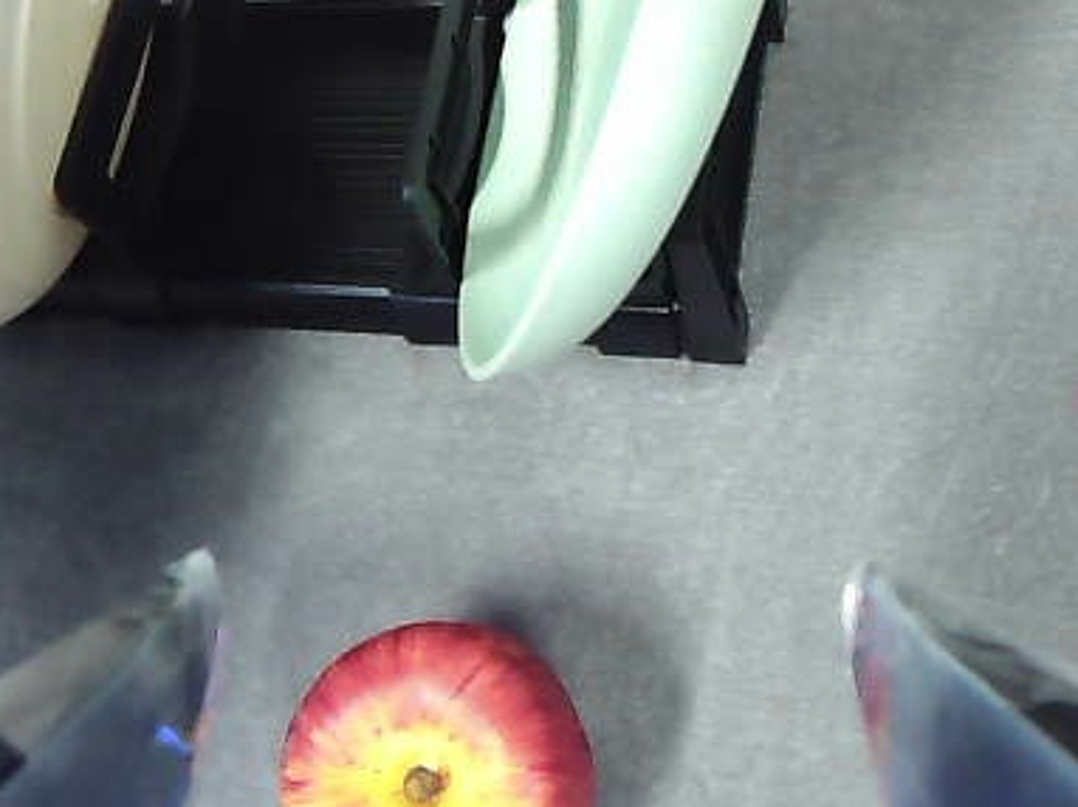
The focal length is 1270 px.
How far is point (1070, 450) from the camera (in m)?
0.323
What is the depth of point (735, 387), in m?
0.353
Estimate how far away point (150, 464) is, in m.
0.394
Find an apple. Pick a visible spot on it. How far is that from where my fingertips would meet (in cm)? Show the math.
Where the fingertips would meet: pixel (537, 600), depth ~ 13.4 cm
Apple: pixel (438, 780), depth ~ 28.0 cm
Ahead = object depth - fingertip depth = 28.0 - 13.4 = 14.6 cm
Right of the fingertips ~ -2.2 cm
Down from the fingertips ~ 6.8 cm
Distance = sqrt(ahead**2 + right**2 + down**2) = sqrt(14.6**2 + (-2.2)**2 + 6.8**2) = 16.3 cm
